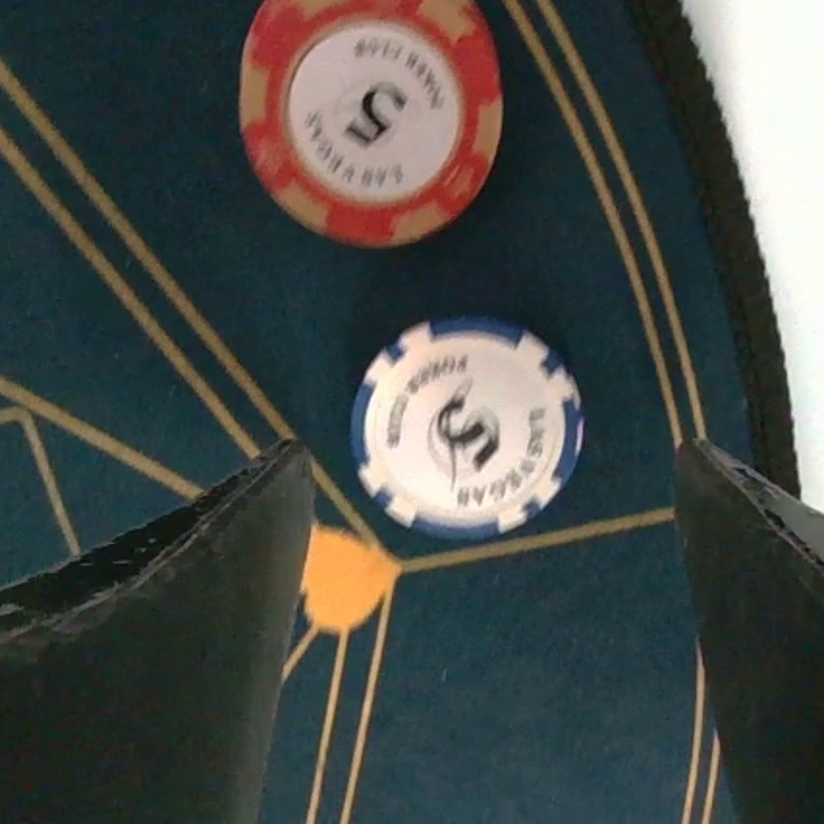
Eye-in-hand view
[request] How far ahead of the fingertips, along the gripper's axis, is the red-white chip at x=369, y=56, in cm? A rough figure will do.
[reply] 3 cm
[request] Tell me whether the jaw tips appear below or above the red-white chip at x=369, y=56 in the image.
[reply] Below
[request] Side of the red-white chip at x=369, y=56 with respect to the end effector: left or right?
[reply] Left
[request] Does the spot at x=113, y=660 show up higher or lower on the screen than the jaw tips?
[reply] Lower
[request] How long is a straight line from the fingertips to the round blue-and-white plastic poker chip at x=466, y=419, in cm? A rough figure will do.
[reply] 1 cm
